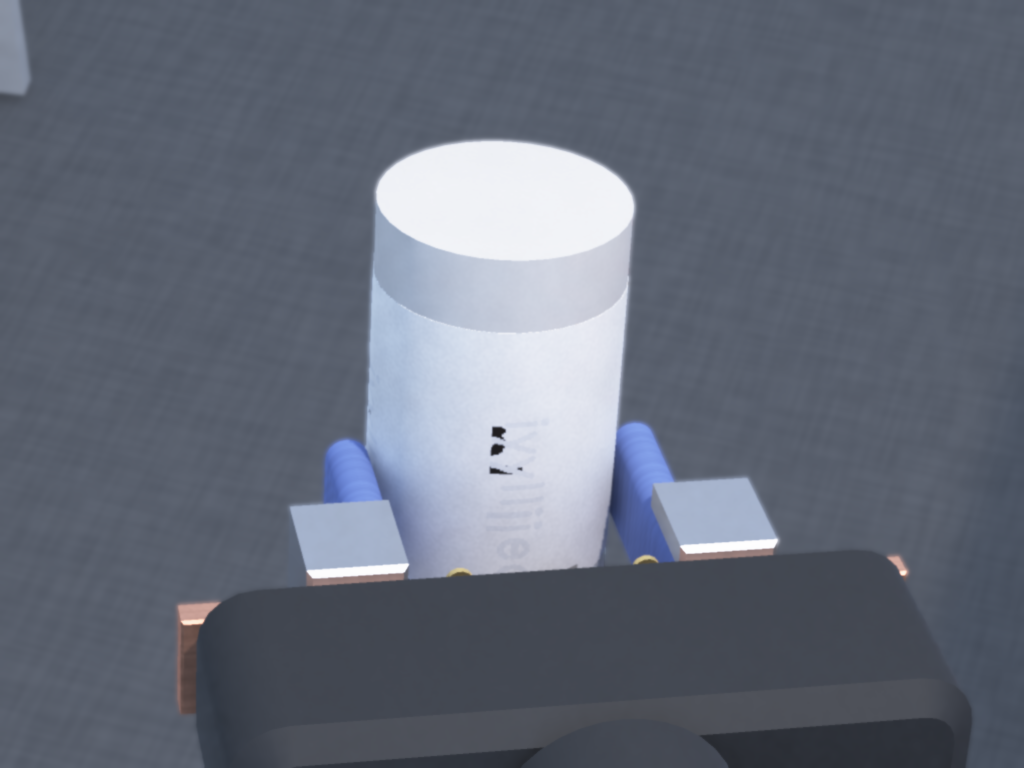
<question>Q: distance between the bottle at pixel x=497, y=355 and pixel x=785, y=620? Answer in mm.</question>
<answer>Looks like 74 mm.</answer>
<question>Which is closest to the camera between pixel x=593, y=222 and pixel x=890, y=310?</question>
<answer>Pixel x=593, y=222 is nearer.</answer>
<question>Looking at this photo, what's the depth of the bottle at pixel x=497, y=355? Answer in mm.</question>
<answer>It's roughly 619 mm from the lens.</answer>
